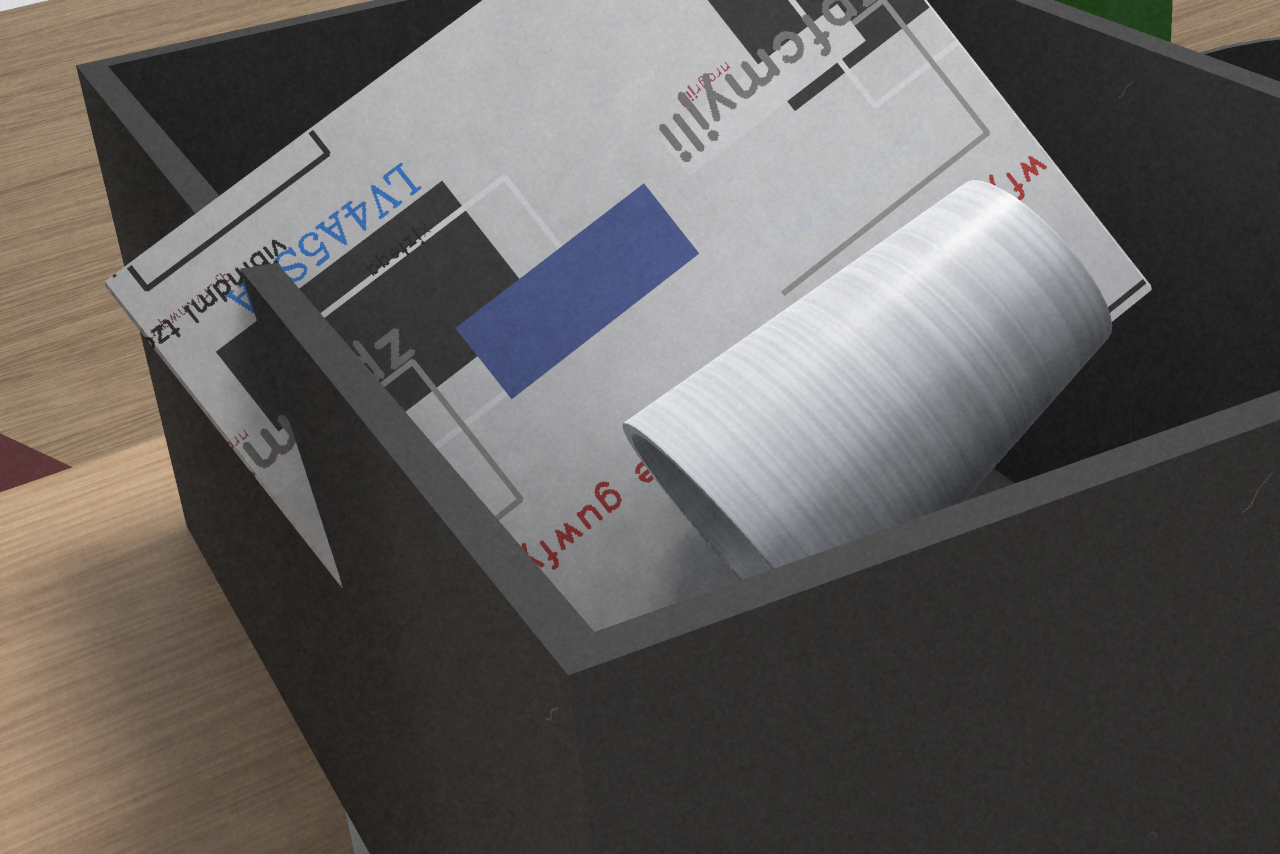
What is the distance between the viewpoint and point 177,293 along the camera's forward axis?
17.54 inches

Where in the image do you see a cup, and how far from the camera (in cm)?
(878, 386), 39.6 cm

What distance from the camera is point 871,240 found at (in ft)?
1.51

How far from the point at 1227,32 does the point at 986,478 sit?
135.79 inches

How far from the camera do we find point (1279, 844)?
396mm

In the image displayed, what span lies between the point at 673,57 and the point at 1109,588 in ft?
0.60

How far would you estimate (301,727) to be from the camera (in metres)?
0.57

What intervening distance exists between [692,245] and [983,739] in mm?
159

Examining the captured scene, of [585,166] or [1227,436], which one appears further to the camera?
[585,166]

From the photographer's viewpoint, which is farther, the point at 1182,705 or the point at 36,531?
the point at 36,531

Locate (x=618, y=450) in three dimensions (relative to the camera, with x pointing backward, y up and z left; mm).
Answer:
(-452, -6, 5)

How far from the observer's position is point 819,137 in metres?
0.46

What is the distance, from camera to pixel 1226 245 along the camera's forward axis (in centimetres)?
51.7

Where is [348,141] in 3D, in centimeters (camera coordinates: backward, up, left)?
(-45.2, 6.7, 6.8)

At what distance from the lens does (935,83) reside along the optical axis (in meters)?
0.47

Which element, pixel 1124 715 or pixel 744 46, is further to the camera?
pixel 744 46

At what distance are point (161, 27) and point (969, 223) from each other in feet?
14.53

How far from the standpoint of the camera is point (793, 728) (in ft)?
1.05
